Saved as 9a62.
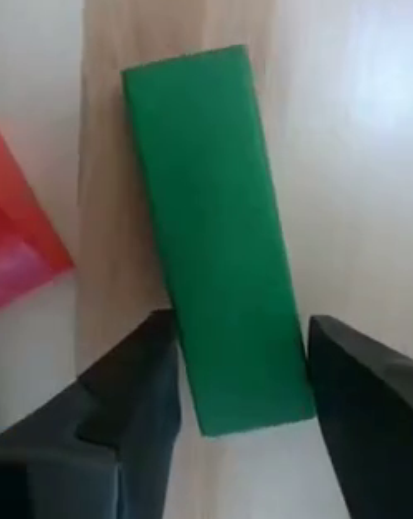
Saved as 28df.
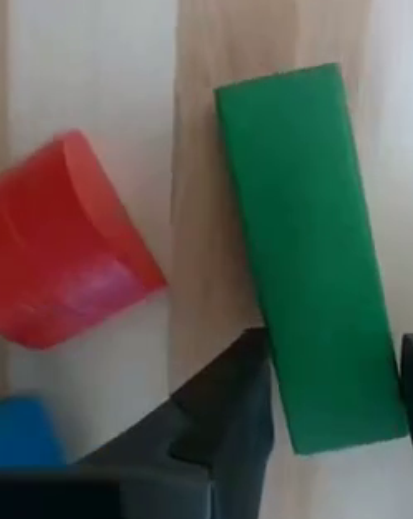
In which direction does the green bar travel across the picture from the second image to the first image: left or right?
Left
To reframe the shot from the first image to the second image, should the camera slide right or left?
Left
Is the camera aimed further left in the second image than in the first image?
Yes
